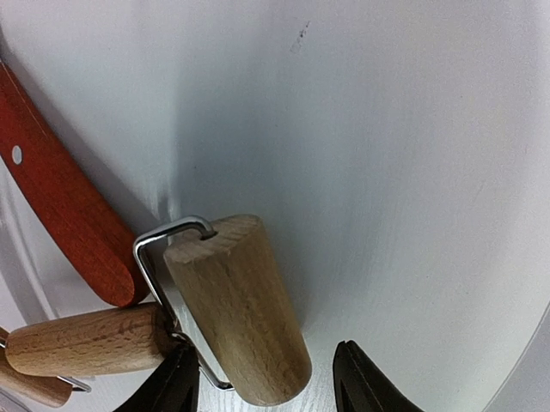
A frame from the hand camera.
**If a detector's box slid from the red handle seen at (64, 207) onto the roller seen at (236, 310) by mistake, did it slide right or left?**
Right

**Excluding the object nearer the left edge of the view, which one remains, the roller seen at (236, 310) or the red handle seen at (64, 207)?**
The roller

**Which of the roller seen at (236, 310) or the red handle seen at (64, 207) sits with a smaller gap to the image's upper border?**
The red handle

